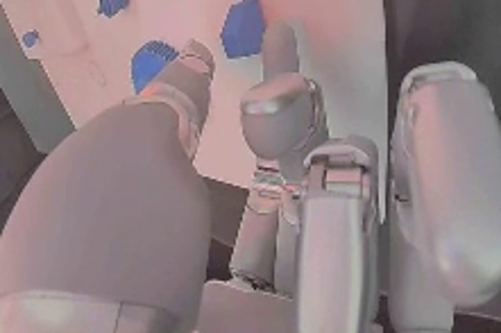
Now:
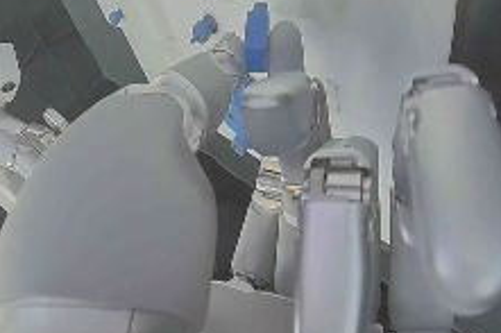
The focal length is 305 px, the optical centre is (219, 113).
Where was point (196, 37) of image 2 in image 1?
[104, 11]
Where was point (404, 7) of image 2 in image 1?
out of view
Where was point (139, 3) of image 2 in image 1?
[52, 10]
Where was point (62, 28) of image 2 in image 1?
out of view
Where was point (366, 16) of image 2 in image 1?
out of view
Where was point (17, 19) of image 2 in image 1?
out of view
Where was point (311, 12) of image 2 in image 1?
out of view
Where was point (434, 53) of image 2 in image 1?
out of view
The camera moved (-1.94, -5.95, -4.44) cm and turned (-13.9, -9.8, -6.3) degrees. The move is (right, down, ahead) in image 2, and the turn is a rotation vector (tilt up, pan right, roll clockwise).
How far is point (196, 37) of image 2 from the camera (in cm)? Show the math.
Match in image 1: (104, 11)
Lens distortion: too large to triangulate
Depth by eye ≈ 21.8 cm
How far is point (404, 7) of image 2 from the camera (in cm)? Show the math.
Match in image 1: out of view, so can't triangulate
Depth by eye ≈ 10.5 cm
